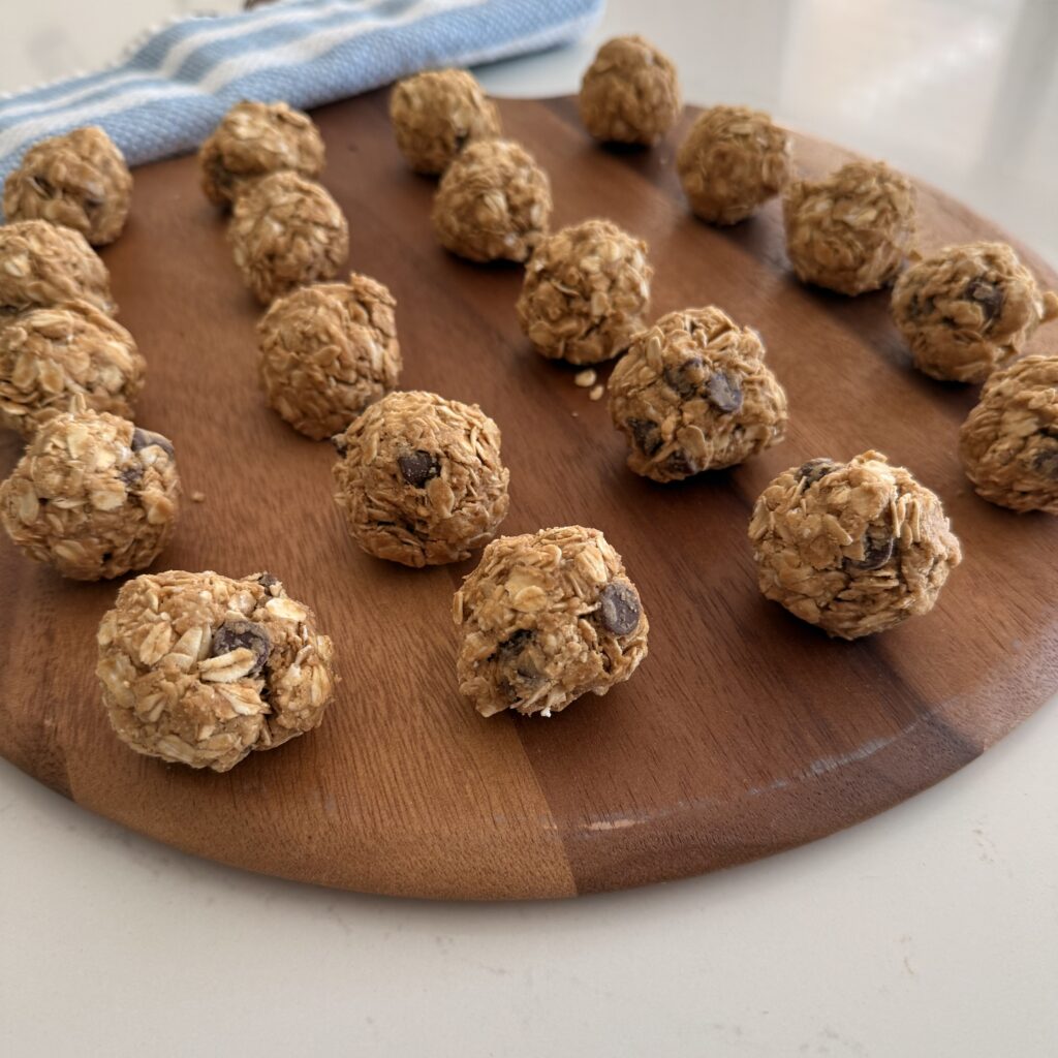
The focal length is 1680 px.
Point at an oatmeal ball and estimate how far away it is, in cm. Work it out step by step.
Location: (212, 667)
Edges: (99, 659), (335, 676)
Size in the image = √((335 − 99)² + (676 − 659)²) = 237 px
Real size ≈ 4.1 cm
Distance = focal length × real size ÷ size in the image = 1680 × 4.1 ÷ 237 = 29.1 cm
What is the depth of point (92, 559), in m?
0.328
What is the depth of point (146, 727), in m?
0.290
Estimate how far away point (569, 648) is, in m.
0.298
